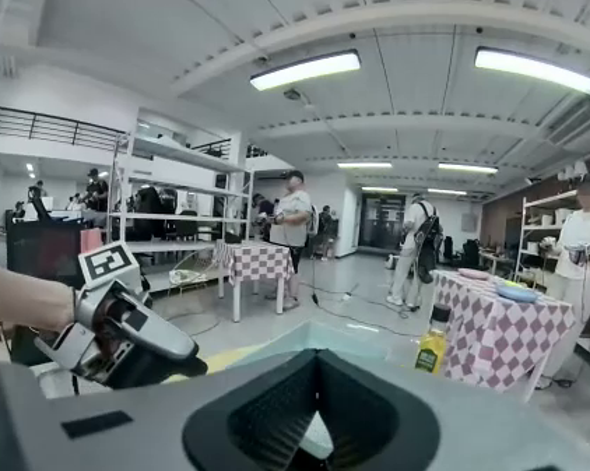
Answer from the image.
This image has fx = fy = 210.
is the spot at pixel <371, 278> closer than 6 ft to the camera
a. Yes b. No

b

is the camera less than 21 ft away from the spot at pixel <372, 295>
a. Yes b. No

a

Please verify whether the lens is less than 5.2 ft from the spot at pixel <483, 287>.
a. No b. Yes

b

Depth estimate for the spot at pixel <188, 303>, please.
a. 8 ft b. 2 ft c. 4 ft d. 15 ft

a

Is the spot at pixel <463, 132> less than 5.5 ft from the camera?
a. No b. Yes

a

Roughly how far is the spot at pixel <463, 132> from the spot at pixel <371, 278> in the actual scene?
a. 11 ft b. 6 ft c. 18 ft

a

The spot at pixel <394, 294> — depth?
a. 9 ft b. 2 ft c. 19 ft d. 5 ft

a

